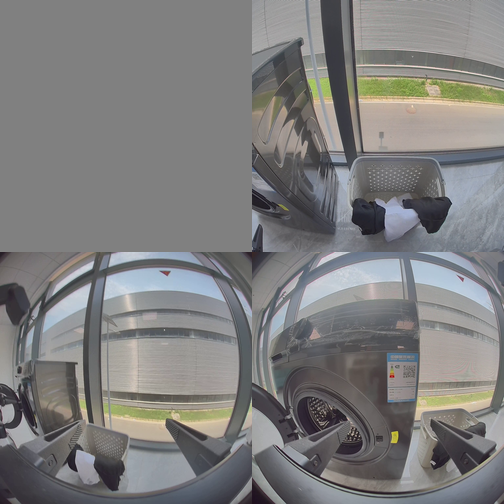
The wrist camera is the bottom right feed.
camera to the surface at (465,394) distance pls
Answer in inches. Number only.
31.7
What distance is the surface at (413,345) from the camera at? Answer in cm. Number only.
15.7
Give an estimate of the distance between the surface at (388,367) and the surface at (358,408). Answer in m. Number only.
0.122
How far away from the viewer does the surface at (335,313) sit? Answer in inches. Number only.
6.2
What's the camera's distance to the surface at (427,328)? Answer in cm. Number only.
71.9
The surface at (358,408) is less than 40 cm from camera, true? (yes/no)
yes
